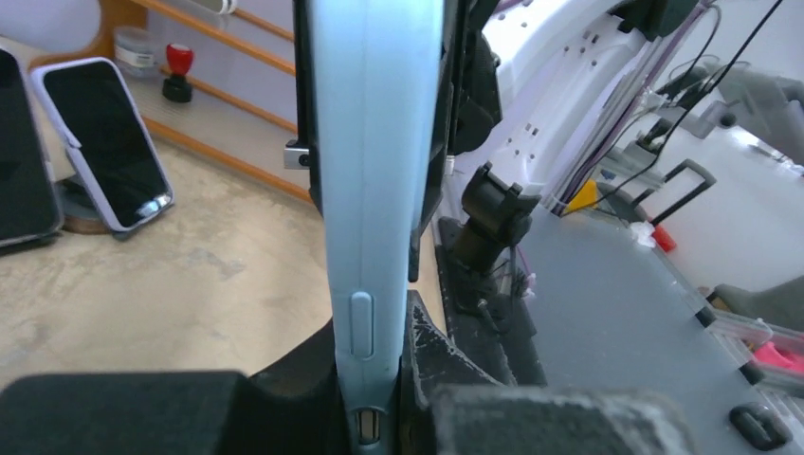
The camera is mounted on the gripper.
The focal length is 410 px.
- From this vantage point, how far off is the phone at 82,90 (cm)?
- 34.6 centimetres.
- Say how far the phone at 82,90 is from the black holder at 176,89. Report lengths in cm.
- 27.7 centimetres.
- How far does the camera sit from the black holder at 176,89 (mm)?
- 601 millimetres.
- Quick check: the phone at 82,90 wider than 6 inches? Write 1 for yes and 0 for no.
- 0
